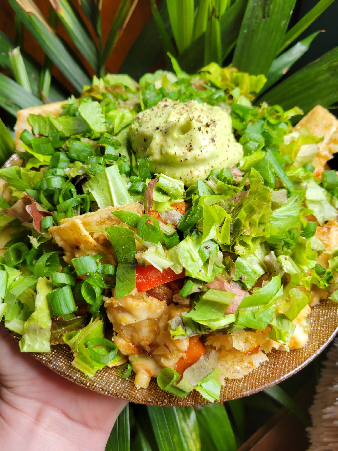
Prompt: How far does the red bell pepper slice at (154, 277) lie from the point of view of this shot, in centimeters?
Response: ~22.7 centimeters

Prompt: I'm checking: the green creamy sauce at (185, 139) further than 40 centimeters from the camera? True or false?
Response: false

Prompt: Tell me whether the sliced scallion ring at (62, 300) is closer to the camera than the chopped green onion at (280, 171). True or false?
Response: true

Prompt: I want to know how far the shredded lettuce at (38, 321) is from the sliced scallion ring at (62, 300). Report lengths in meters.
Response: ~0.019 meters

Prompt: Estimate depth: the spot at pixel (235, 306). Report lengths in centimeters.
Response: ~22.1 centimeters

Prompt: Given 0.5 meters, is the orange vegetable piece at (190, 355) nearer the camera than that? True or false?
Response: true

